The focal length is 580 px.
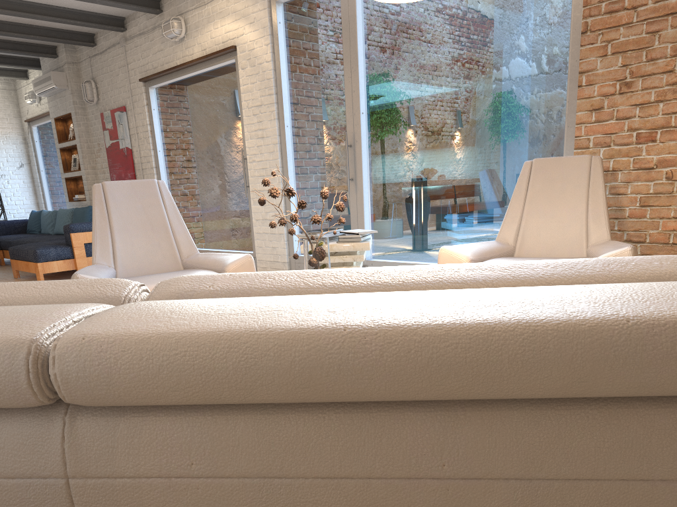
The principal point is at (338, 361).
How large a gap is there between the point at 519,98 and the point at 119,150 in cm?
594

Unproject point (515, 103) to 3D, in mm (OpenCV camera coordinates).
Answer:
(1242, -1806, 4047)

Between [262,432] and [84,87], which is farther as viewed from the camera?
[84,87]

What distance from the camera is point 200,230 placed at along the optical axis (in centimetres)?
725

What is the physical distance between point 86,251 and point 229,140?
2203 millimetres

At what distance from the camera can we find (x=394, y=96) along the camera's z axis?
4742mm

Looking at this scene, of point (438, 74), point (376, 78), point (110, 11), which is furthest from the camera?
point (110, 11)

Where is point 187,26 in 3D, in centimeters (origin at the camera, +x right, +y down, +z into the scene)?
(-165, -365, 630)

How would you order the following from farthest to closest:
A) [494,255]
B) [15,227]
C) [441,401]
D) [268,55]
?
[15,227] → [268,55] → [494,255] → [441,401]

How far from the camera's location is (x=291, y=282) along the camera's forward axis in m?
0.88

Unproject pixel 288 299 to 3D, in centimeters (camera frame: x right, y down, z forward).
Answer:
(-6, -8, 74)

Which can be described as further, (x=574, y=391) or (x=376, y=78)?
(x=376, y=78)

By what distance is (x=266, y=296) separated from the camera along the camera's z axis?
0.79 metres

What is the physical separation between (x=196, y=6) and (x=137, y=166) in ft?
7.70

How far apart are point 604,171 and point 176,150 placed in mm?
5326

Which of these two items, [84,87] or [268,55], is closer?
[268,55]

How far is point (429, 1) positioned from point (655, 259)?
170 inches

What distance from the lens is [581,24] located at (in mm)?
3572

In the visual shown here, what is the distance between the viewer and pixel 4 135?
10.2m

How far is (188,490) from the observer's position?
0.69m

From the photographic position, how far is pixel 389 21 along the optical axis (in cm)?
461

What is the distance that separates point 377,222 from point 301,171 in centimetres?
109

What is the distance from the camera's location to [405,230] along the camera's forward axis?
499 cm
